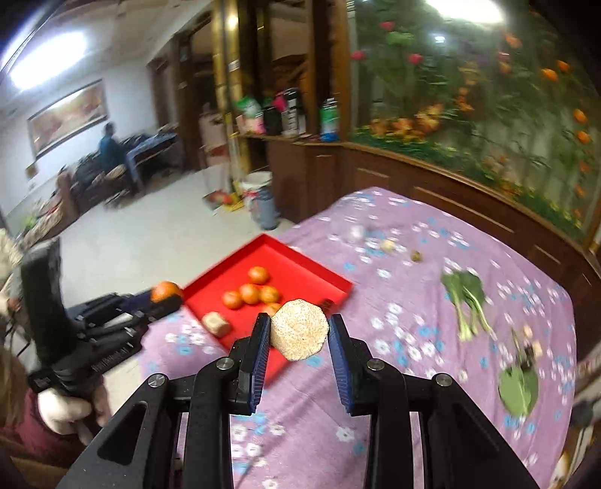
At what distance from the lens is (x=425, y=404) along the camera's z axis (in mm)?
60

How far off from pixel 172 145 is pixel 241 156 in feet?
6.456

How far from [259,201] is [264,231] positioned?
276 millimetres

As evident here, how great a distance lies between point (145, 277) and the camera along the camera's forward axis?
1.599 metres

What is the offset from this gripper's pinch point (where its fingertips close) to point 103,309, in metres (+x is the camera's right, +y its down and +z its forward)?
(-0.194, 0.013, 0.036)

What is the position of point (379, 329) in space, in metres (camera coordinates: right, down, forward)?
(0.140, 0.120, 0.365)

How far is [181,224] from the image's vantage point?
2.145m

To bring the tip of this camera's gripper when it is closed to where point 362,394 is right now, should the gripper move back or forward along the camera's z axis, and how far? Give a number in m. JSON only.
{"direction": "back", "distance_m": 0.062}

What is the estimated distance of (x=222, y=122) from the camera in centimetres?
197.0

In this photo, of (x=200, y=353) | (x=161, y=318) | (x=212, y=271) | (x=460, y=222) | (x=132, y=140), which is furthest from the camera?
(x=132, y=140)

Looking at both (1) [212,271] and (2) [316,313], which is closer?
(2) [316,313]

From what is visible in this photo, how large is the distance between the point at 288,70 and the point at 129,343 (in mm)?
2273

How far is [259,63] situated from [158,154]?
2.268 m

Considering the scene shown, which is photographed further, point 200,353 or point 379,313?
point 379,313

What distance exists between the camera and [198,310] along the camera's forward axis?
39.7cm

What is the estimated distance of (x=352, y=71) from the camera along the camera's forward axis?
3.583 feet

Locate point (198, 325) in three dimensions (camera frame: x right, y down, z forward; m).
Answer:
(-0.181, 0.121, 0.381)

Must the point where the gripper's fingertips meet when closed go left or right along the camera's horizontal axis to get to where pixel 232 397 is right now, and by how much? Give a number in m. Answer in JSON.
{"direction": "left", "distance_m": 0.024}

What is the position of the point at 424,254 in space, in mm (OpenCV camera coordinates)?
(312, -13, 504)

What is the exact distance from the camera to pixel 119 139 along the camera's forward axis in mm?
2892

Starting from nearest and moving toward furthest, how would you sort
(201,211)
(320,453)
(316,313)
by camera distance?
(316,313)
(320,453)
(201,211)

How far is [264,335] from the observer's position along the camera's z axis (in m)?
0.099

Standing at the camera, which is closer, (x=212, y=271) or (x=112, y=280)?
(x=212, y=271)

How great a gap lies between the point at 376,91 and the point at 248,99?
1.097 metres

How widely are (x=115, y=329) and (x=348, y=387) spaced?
6.82 inches

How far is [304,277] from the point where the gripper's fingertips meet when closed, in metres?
0.328

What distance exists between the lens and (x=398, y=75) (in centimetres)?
93.3
